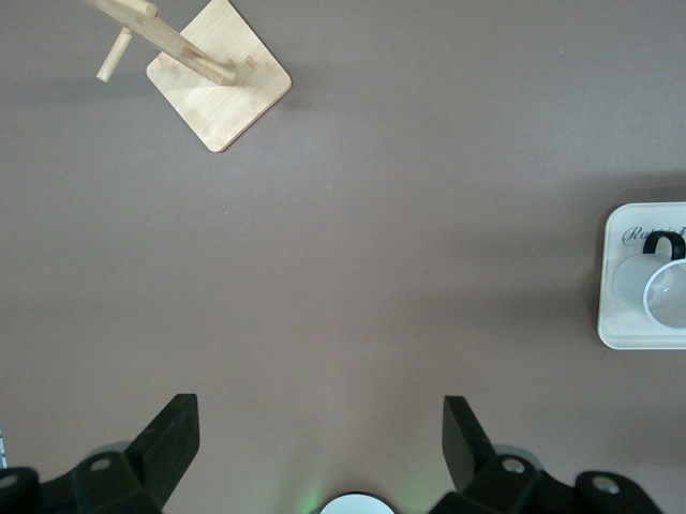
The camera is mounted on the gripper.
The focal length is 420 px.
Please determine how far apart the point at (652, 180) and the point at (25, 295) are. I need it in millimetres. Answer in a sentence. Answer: A straight line from the point at (652, 180) to the point at (25, 295) would be 1002 mm long.
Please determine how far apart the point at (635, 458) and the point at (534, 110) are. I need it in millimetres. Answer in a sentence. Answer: A straight line from the point at (635, 458) to the point at (534, 110) would be 572 mm long.
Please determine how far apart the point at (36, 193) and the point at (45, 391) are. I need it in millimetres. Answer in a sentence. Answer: A straight line from the point at (36, 193) to the point at (45, 391) would be 346 mm long.
